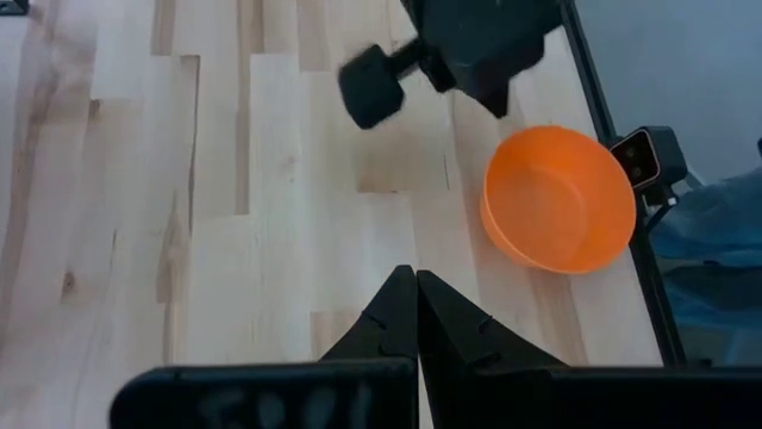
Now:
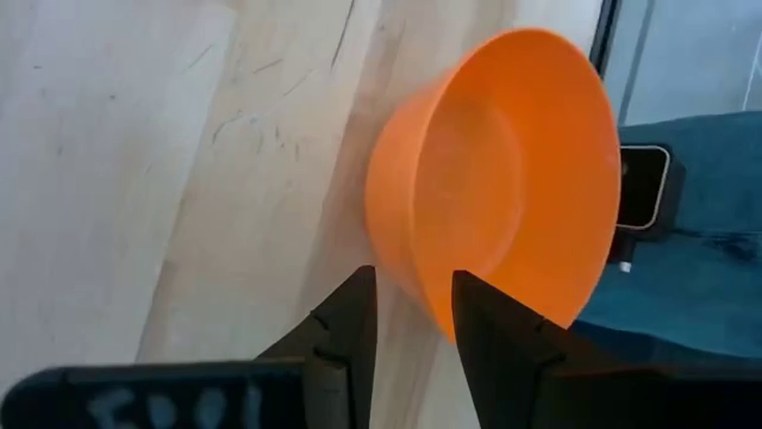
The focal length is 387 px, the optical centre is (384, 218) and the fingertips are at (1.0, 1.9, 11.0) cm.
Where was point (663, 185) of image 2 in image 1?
[654, 148]
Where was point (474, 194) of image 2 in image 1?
[544, 207]
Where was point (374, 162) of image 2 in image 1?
[483, 214]
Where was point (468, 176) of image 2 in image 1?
[536, 200]
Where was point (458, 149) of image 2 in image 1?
[522, 190]
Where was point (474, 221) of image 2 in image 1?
[552, 220]
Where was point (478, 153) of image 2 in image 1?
[535, 187]
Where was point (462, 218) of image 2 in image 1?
[544, 221]
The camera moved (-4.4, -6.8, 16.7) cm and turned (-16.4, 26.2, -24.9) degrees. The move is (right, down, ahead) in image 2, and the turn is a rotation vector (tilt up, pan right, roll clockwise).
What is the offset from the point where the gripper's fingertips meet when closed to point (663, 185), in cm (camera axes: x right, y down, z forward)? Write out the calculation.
In image 1: (654, 148)
Lens distortion: small
With the camera's turn undone = (654, 148) rotated by (16.4, -26.2, 24.9) degrees = (479, 125)
Disparity in x = 479 - 663 = -184 px
Pixels from centre = 479 - 384 = 95 px
Depth = (focal length * move right - pixels from centre * move ahead) / disparity = (387 * (-4.4) - 95 * 16.7) / (-184) = (-1702.8 - 1586.5) / (-184) = -3289.3 / (-184) = 17.9 cm
Right of the camera ≈ 13.1 cm
Down from the camera ≈ -1.5 cm
Offset = (right, down, depth) - fingertips = (13.1, -1.5, 17.9) - (1.0, 1.9, 11.0) = (12.1, -3.4, 6.9) cm
Is that point where the fingertips would close? no
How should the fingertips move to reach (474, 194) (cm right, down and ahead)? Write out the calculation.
In image 1: (544, 207)
Lens distortion: small
With the camera's turn undone = (544, 207) rotated by (16.4, -26.2, 24.9) degrees = (379, 128)
Disparity in x = 379 - 474 = -95 px
Pixels from centre = 379 - 384 = -5 px
Depth = (focal length * move right - pixels from centre * move ahead) / disparity = (387 * (-4.4) - (-5) * 16.7) / (-95) = (-1702.8 - (-83.5)) / (-95) = -1619.3 / (-95) = 17.0 cm
Right of the camera = (x - centre x) * depth / focal length = (474 - 384) * 17.0 / 387 = 4.0 cm
Down from the camera = (y - centre y) * depth / focal length = (194 - 218) * 17.0 / 387 = -1.1 cm
Offset = (right, down, depth) - fingertips = (4.0, -1.1, 17.0) - (1.0, 1.9, 11.0) = (3.0, -3.0, 6.0) cm
Is that point where the fingertips would close? no
